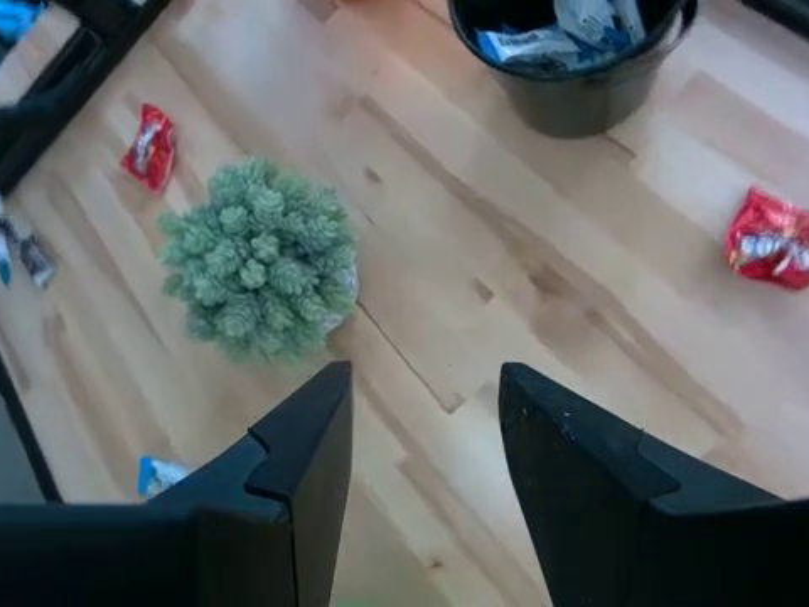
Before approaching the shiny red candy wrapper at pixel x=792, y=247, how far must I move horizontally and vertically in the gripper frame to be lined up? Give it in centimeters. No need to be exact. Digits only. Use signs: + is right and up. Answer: [24, -3]
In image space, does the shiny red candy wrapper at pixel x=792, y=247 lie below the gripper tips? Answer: no
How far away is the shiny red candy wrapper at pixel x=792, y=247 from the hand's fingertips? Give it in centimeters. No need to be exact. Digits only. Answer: 33
